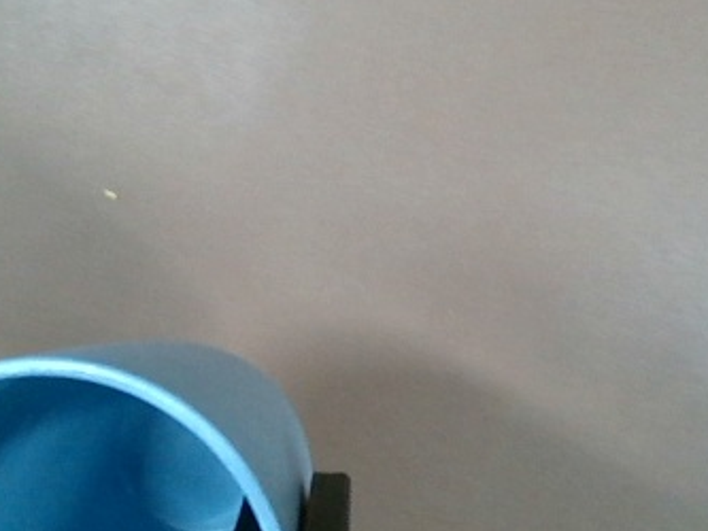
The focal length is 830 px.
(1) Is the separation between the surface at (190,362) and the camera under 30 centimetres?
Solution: yes
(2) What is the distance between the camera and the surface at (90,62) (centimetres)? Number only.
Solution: 29.2
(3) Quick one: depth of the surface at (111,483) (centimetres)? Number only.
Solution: 21.8
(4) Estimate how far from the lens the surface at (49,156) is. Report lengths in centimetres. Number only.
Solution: 29.8
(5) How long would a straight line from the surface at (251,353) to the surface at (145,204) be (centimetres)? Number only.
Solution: 6.7
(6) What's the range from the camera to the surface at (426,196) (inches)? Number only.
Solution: 11.6
